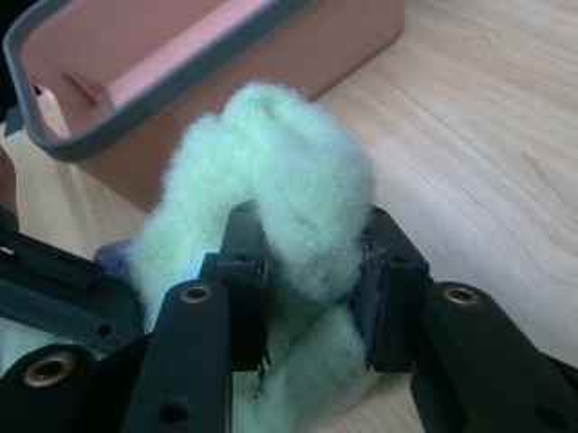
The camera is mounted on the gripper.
Operator: How much farther from the viewer is pixel (436,276) than the green fuzzy glove at pixel (282,163) (inches)?
Robot: about 4.7 inches
Operator: Which of the pink bin at pixel (156,100) and pixel (288,352) is at the front, depth-wise?
Robot: pixel (288,352)
Operator: Which one is closer up, pixel (474,76) or pixel (360,190)?
Robot: pixel (360,190)
